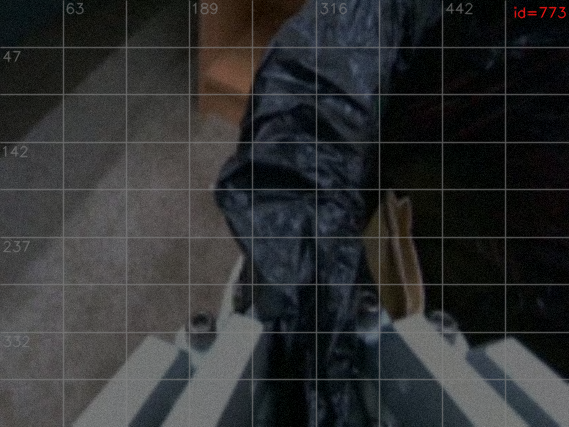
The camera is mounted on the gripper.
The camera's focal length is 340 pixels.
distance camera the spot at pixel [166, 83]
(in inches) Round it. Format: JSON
{"result_in": 27}
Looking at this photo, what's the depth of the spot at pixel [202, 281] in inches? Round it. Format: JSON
{"result_in": 19}
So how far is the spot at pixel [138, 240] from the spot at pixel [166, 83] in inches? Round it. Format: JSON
{"result_in": 12}
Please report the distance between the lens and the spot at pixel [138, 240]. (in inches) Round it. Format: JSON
{"result_in": 19}
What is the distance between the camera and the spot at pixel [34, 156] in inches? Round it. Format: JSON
{"result_in": 21}
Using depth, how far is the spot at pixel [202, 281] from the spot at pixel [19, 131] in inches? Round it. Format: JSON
{"result_in": 15}
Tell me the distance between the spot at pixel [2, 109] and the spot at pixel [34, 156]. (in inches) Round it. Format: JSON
{"result_in": 5}
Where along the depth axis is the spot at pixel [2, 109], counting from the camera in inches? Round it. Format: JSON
{"result_in": 22}
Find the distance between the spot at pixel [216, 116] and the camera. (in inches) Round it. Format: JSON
{"result_in": 26}
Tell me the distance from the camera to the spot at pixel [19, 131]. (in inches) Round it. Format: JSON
{"result_in": 22}
